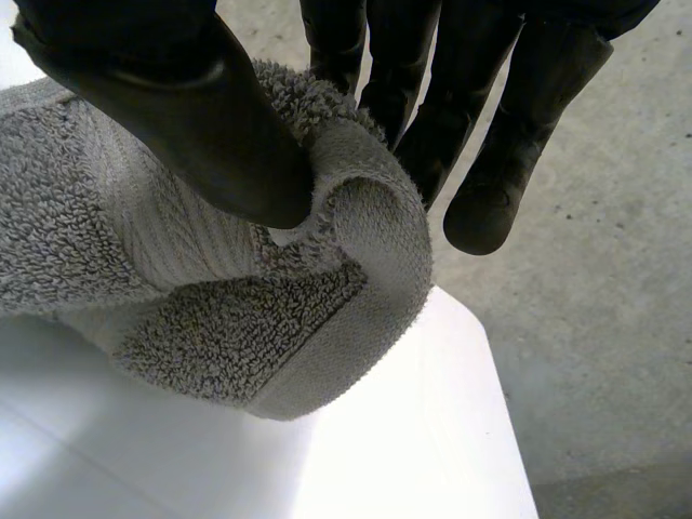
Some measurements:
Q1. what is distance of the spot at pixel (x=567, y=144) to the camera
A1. 61.3 centimetres.

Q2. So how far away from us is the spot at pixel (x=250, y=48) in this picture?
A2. 64.2 centimetres.

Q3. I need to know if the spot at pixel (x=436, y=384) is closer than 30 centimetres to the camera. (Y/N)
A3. N.

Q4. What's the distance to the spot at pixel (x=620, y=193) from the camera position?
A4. 62.1 centimetres.

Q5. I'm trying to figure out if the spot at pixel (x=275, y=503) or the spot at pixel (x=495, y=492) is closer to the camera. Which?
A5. The spot at pixel (x=275, y=503).

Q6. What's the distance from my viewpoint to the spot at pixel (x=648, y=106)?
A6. 58.0 centimetres.

